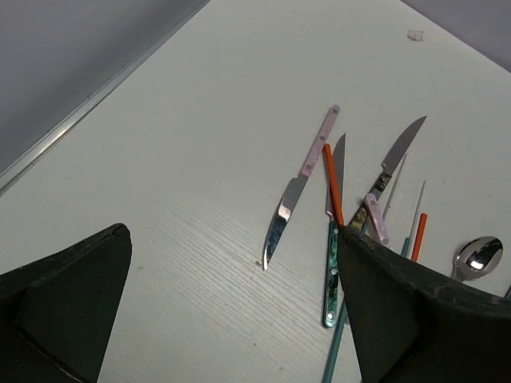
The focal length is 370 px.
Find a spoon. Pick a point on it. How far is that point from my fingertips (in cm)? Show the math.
Where the fingertips would meet: at (232, 233), depth: about 14.9 cm
Spoon: at (479, 257), depth: about 42.6 cm
Ahead = object depth - fingertip depth = 42.6 - 14.9 = 27.7 cm
Right of the fingertips: about 27.5 cm
Down from the fingertips: about 5.8 cm
Straight-line distance = sqrt(ahead^2 + right^2 + down^2) = sqrt(27.7^2 + 27.5^2 + 5.8^2) = 39.5 cm
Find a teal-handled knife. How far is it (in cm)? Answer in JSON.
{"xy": [331, 306], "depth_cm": 38.8}
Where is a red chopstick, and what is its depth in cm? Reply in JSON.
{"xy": [327, 152], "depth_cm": 45.4}
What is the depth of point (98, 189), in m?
0.39
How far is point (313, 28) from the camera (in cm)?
53.2
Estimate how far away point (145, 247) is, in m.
0.38
